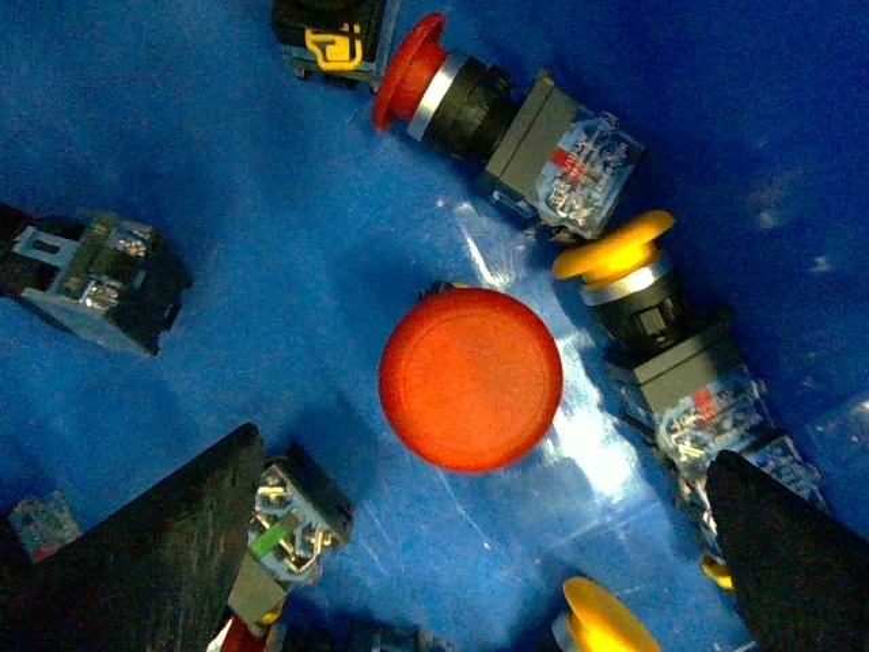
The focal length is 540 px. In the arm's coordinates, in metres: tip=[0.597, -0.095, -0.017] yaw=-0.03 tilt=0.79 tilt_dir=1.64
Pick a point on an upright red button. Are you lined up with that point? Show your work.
Upright red button: pixel (470, 376)
Where the gripper would land if lowered vertically: (481, 449)
Gap right in the picture ≈ -0.002 m
Gap up in the picture ≈ 0.013 m
Picture right, in the arm's axes = (cos(yaw), sin(yaw)) = (cos(-0.03), sin(-0.03)) = (1.000, -0.030)
Picture up, in the arm's axes = (-sin(yaw), cos(yaw)) = (0.030, 1.000)
Move = gap right * picture right + gap up * picture up = -0.002 * (1.000, -0.030) + 0.013 * (0.030, 1.000) = (-0.002, 0.013) m
Target = tip + move = (0.597, -0.095) + (-0.002, 0.013) = (0.595, -0.082) m
Length of the move = sqrt((-0.002)^2 + 0.013^2) = 0.013 m
Lined up (within 0.02 m)? 0.013 < 0.02, so yes
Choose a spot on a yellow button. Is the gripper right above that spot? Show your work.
Yellow button: pixel (619, 256)
Where the gripper would land if lowered vertically: (481, 449)
Gap right in the picture ≈ 0.037 m
Gap up in the picture ≈ 0.054 m
Picture right, in the arm's axes = (cos(yaw), sin(yaw)) = (cos(-0.03), sin(-0.03)) = (1.000, -0.030)
Picture up, in the arm's axes = (-sin(yaw), cos(yaw)) = (0.030, 1.000)
Move = gap right * picture right + gap up * picture up = 0.037 * (1.000, -0.030) + 0.054 * (0.030, 1.000) = (0.039, 0.053) m
Target = tip + move = (0.597, -0.095) + (0.039, 0.053) = (0.636, -0.042) m
Length of the move = sqrt(0.039^2 + 0.053^2) = 0.066 m
Lined up (within 0.02 m)? 0.066 >= 0.02, so no
